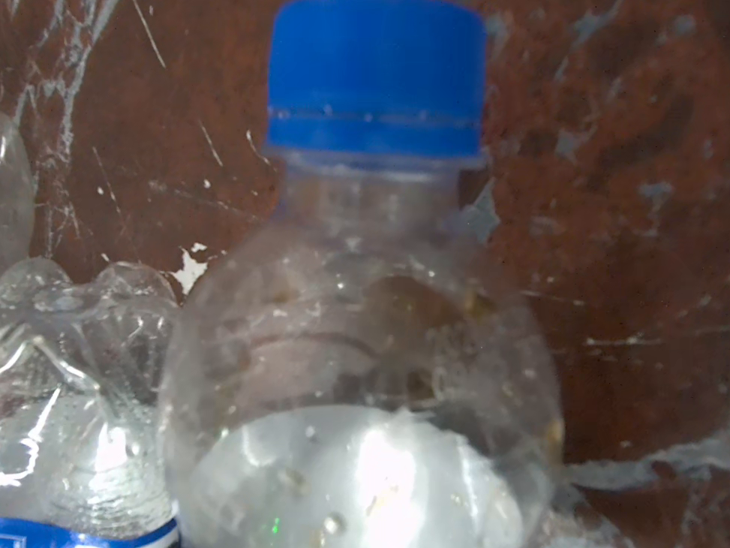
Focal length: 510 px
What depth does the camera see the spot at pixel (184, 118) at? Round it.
13 cm
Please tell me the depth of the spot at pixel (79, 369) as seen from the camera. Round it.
10 cm
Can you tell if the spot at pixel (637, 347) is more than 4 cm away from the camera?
yes
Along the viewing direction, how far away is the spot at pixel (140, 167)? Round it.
14 cm
